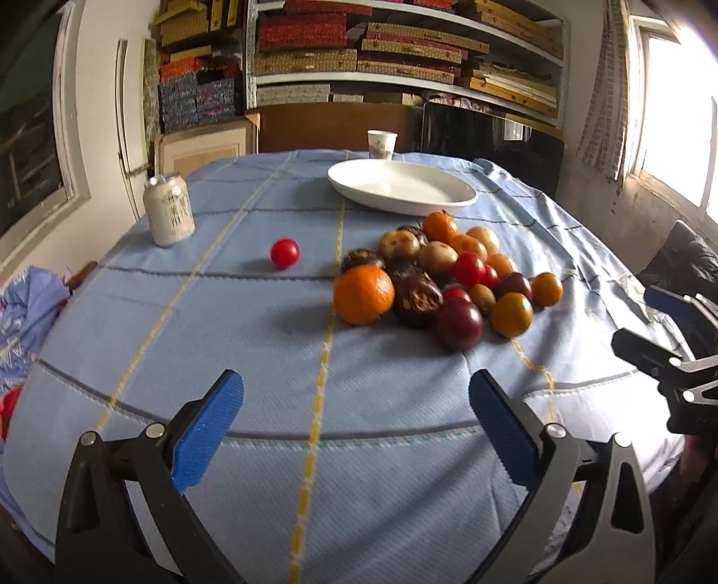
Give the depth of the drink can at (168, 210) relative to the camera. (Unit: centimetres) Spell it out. twenty-eight centimetres
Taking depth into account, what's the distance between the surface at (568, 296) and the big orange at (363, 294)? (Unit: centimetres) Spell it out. twenty-five centimetres
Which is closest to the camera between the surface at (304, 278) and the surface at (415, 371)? the surface at (415, 371)
